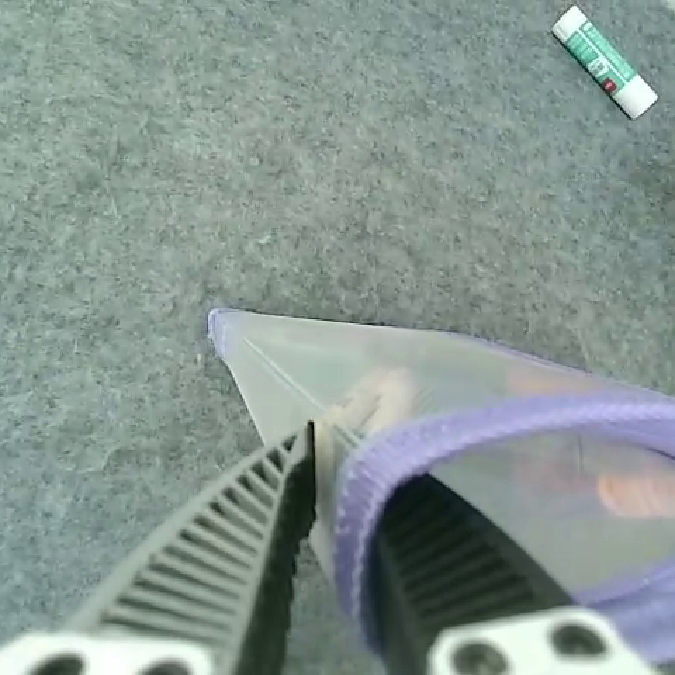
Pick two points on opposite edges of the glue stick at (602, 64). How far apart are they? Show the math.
Real span ≈ 1.9 cm
Edges: (591, 75), (617, 51)
Span in pixels = √((617 − 591)² + (75 − 51)²) = 35 px
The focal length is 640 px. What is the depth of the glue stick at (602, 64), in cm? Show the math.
Depth = focal length × real span ÷ span in pixels = 640 × 1.9 ÷ 35 = 34.7 cm
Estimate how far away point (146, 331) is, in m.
0.25
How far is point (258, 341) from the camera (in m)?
0.24
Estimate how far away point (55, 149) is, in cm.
25.1
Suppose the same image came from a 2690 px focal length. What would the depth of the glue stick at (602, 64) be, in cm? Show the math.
Depth = focal length × real span ÷ span in pixels = 2690 × 1.9 ÷ 35 = 146.0 cm
